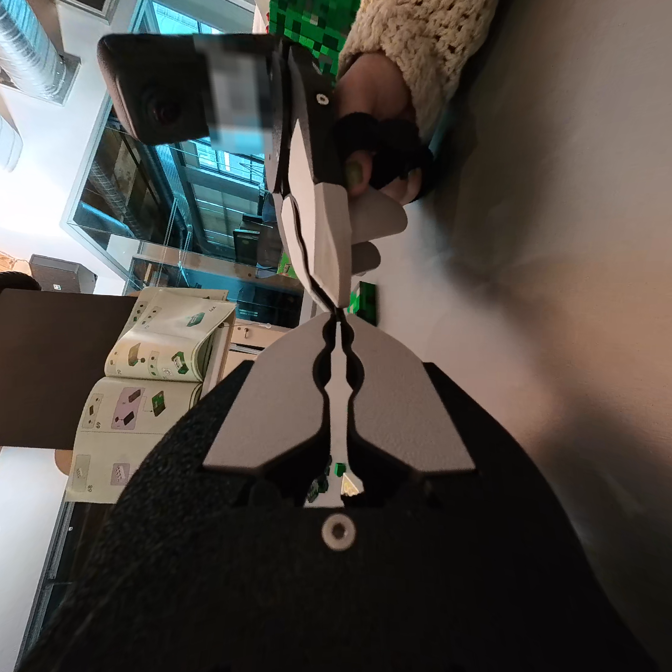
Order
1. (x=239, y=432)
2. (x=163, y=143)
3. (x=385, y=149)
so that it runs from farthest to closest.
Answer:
(x=163, y=143)
(x=385, y=149)
(x=239, y=432)

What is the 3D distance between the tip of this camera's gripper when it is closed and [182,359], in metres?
0.402

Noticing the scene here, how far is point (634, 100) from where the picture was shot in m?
0.091

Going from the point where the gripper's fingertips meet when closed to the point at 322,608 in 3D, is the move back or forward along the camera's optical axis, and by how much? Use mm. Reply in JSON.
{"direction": "back", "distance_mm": 103}

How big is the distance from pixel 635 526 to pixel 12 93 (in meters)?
4.074

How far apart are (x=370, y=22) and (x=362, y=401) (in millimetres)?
199

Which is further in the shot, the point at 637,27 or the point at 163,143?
the point at 163,143

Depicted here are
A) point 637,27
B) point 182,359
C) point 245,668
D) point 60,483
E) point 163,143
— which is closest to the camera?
point 245,668

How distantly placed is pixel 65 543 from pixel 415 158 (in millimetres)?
4875

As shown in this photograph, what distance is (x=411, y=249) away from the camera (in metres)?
0.217

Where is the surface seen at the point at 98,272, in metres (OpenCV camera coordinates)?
(-2.759, -0.742, 3.275)

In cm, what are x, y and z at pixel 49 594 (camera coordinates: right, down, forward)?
(-302.3, 273.0, 297.8)

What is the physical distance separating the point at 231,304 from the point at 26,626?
4.731 metres

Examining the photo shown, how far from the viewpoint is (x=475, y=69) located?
6.97 inches

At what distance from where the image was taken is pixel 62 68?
241.6 centimetres

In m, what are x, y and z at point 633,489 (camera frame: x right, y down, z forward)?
(0.079, 0.041, 0.075)

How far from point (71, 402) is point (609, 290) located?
669mm

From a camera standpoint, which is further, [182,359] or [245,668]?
[182,359]

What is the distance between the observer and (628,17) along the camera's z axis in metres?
0.097

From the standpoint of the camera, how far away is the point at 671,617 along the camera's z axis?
65mm

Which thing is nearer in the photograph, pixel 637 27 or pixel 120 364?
pixel 637 27

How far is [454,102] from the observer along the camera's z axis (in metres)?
0.195

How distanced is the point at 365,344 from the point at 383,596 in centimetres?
7.2

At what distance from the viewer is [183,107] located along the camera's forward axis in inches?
6.19

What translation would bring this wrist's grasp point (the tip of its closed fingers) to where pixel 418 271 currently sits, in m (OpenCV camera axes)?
(0.059, -0.037, 0.058)

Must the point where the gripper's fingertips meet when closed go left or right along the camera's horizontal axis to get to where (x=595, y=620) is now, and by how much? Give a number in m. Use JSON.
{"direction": "right", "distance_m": 0.040}

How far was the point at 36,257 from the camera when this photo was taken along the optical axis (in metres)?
2.931
